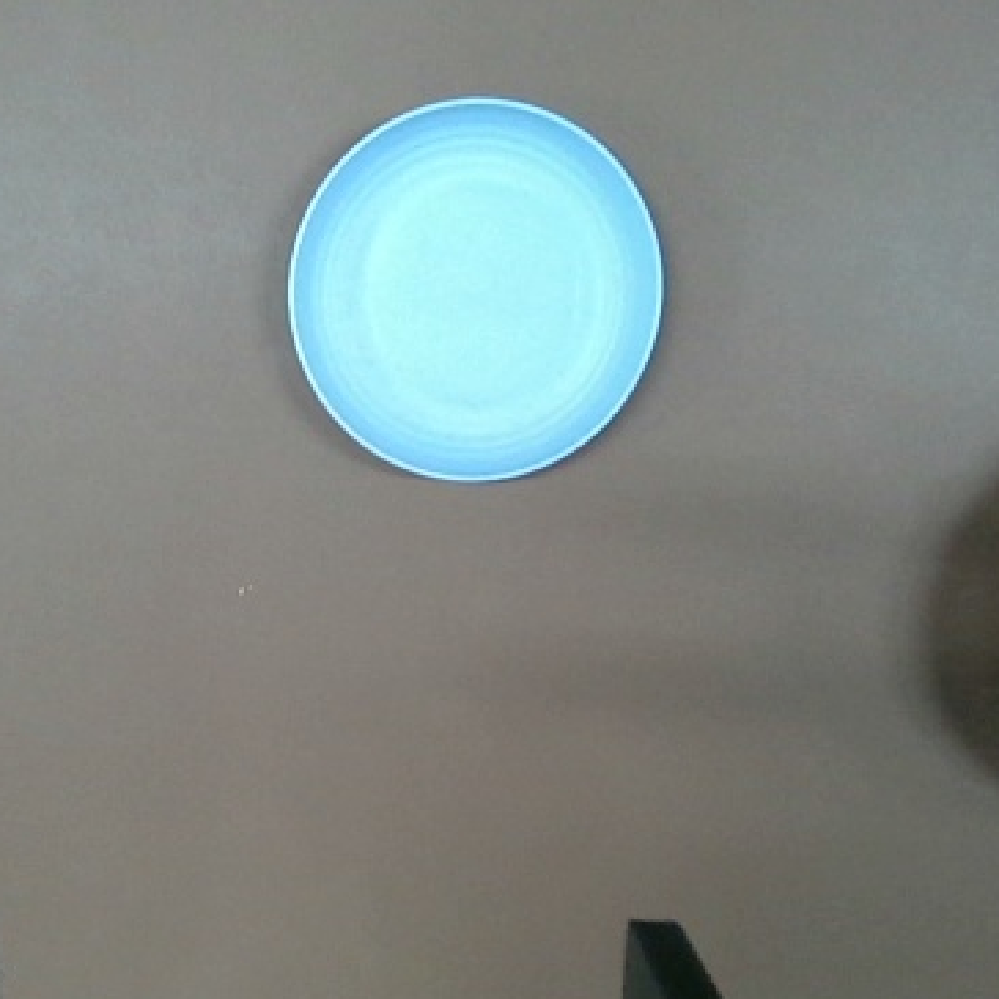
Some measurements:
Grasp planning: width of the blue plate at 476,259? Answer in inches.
7.9 in.
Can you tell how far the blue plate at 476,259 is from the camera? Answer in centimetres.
58.0 cm.
